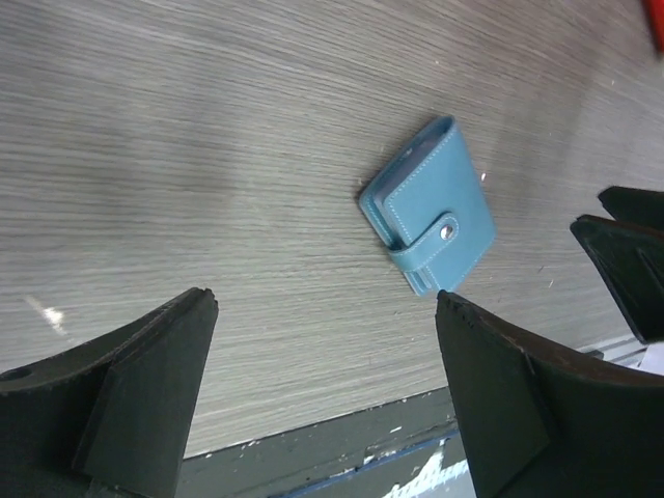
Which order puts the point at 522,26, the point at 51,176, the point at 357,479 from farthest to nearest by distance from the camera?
the point at 357,479, the point at 522,26, the point at 51,176

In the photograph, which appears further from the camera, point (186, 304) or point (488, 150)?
point (488, 150)

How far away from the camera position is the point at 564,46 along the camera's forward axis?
11.92 inches

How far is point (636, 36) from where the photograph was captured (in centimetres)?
35.0

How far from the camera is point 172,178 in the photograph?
0.599 feet

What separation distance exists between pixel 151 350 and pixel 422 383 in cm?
29.4

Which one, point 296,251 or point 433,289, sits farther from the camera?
point 433,289

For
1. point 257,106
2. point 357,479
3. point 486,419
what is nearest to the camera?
point 486,419

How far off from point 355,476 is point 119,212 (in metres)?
0.283

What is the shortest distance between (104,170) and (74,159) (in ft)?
0.037

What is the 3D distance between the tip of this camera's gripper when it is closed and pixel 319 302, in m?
0.106

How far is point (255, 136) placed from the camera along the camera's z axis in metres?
0.197

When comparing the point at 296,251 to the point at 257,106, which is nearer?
the point at 257,106

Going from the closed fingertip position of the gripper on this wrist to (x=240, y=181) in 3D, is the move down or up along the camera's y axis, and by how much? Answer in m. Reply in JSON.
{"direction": "up", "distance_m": 0.053}

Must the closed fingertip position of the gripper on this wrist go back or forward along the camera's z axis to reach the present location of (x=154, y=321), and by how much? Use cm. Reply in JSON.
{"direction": "back", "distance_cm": 4.0}

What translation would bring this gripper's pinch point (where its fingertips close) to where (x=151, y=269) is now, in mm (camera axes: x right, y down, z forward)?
(-82, -10, 42)

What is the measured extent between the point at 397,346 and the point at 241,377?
0.415ft

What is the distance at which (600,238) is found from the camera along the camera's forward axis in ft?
0.787

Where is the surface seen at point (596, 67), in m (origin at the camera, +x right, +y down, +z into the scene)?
(0.218, -0.152, 0.334)

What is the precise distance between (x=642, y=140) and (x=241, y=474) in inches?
19.46

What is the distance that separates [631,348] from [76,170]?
0.768 meters

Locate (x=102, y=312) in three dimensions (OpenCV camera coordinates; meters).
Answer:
(-0.106, 0.028, 0.185)

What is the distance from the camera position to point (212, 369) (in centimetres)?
22.8

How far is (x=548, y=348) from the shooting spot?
0.089 metres

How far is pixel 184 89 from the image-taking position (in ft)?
0.567

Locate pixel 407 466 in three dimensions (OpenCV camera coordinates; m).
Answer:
(0.069, 0.201, 0.378)

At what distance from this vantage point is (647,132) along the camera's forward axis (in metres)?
0.425
